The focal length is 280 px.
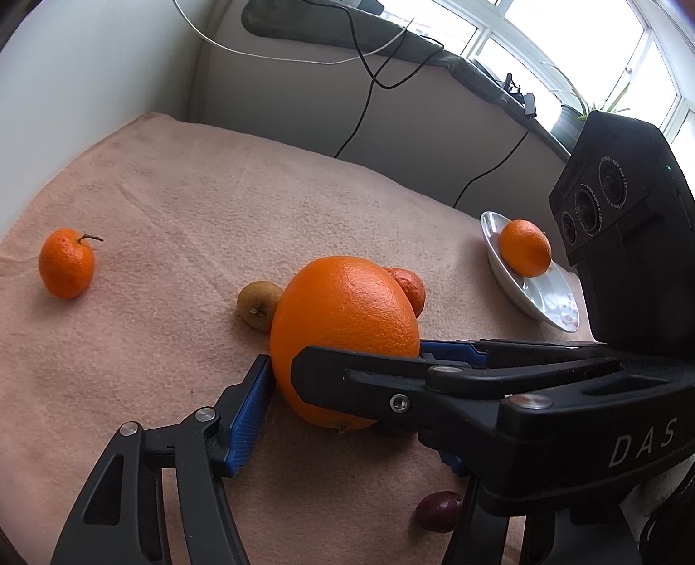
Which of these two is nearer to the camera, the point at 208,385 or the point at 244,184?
the point at 208,385

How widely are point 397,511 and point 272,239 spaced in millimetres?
176

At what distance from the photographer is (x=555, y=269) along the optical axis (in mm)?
313

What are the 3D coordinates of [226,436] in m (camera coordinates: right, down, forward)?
(-0.033, 0.042, 0.063)

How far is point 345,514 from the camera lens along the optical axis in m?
0.091

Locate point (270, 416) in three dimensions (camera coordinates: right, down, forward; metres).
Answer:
(-0.034, 0.059, 0.109)

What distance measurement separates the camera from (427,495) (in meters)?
0.102

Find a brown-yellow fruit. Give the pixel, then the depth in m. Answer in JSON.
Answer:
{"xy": [258, 305], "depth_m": 0.128}

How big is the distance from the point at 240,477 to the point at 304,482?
2.7 cm

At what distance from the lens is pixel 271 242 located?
17.6cm

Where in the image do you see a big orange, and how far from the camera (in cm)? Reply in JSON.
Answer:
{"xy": [344, 321], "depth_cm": 9.3}

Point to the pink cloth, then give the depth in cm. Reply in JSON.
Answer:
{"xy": [170, 221], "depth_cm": 15.2}

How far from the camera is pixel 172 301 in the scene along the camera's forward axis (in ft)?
0.403

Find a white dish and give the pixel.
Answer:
[532, 294]

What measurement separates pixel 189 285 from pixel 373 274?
9.8cm

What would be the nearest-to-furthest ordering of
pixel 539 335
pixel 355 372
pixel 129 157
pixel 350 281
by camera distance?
pixel 355 372, pixel 350 281, pixel 129 157, pixel 539 335

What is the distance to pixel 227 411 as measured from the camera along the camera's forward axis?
0.238 feet

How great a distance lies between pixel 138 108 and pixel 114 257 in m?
0.224

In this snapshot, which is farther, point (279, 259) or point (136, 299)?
point (279, 259)

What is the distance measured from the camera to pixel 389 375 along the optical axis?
69 millimetres

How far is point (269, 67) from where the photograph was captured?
30.3cm

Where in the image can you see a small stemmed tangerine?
(65,262)
